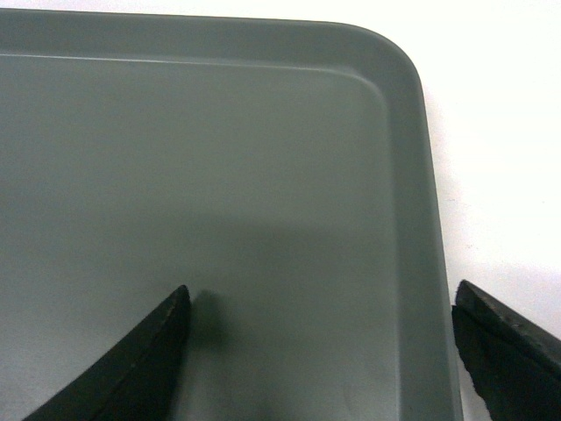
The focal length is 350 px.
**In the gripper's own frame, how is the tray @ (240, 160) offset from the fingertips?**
left: 2.6 centimetres, up: 2.5 centimetres and forward: 4.2 centimetres

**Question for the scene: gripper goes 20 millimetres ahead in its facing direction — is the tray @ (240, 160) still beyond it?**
yes

